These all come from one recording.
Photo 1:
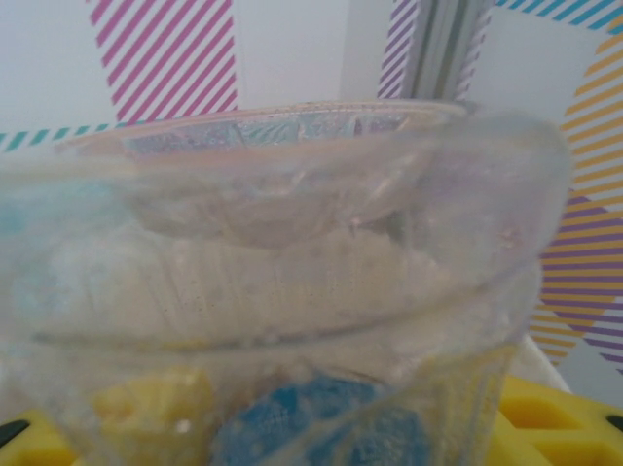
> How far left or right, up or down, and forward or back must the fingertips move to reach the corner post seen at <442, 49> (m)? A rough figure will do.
right: 0.11 m, up: 0.07 m, forward: 0.27 m
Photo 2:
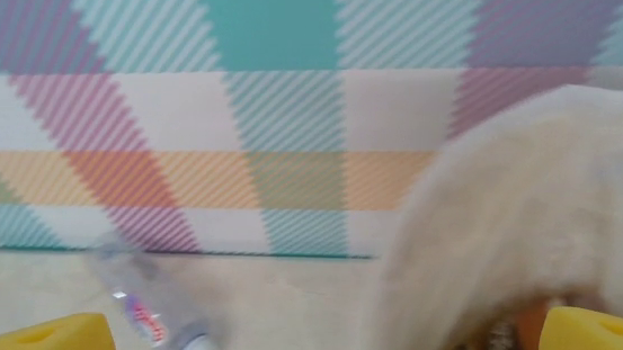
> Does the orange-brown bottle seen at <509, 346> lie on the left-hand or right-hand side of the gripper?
right
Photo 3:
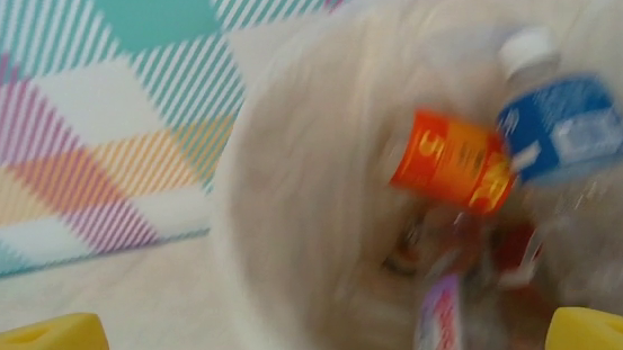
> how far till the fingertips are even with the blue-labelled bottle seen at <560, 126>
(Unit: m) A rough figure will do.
0.15 m
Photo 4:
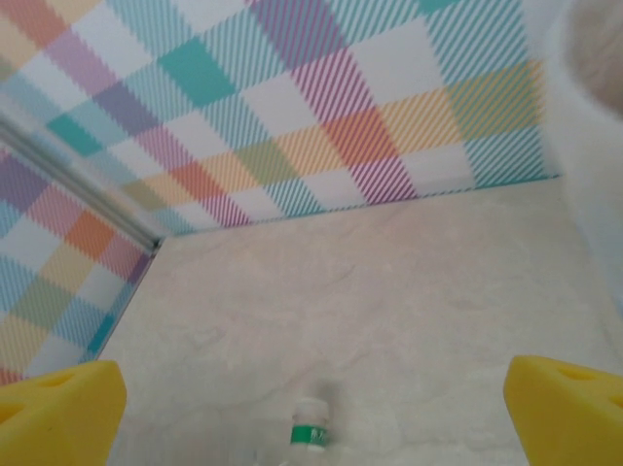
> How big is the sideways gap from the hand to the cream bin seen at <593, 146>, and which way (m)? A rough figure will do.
right: 0.12 m
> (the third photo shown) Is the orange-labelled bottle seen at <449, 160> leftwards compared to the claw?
no
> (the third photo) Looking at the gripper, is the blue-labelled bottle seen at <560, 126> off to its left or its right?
right
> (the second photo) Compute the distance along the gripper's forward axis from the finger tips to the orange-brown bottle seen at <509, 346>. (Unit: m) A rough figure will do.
0.17 m
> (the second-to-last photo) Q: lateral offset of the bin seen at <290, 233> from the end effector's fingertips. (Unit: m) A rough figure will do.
left: 0.02 m
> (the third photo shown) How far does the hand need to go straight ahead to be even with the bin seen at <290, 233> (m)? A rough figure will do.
0.16 m
